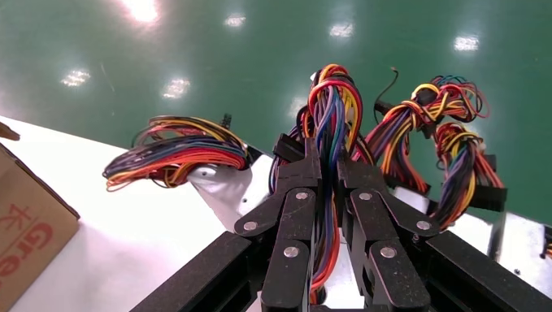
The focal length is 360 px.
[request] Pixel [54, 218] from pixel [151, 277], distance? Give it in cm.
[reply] ~14.4 cm
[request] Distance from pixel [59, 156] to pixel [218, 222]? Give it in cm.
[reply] ~29.3 cm
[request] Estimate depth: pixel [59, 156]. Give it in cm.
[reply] ~57.2 cm
